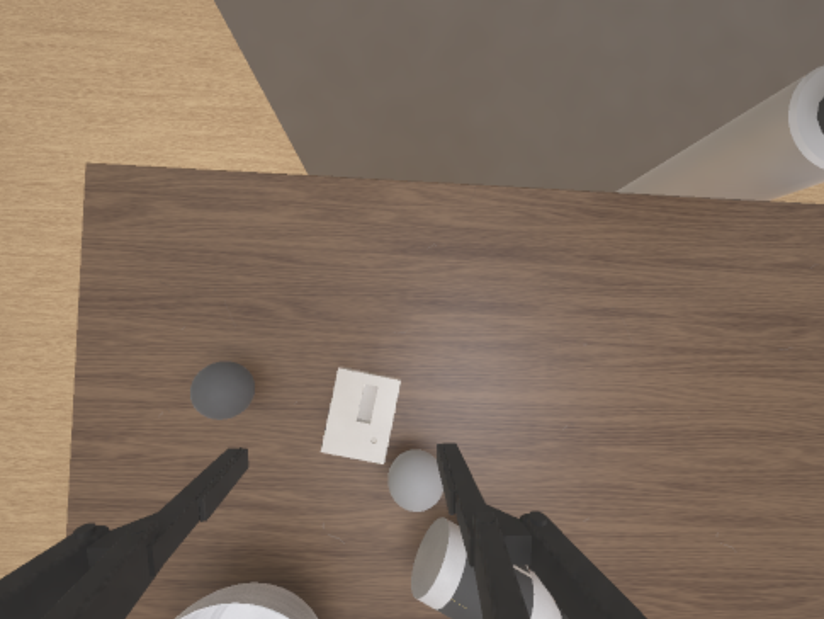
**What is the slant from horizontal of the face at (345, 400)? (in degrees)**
0

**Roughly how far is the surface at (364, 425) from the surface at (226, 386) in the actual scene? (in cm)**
10.4

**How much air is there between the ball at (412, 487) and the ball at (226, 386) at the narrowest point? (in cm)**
11.7

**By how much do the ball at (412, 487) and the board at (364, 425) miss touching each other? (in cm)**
0.6

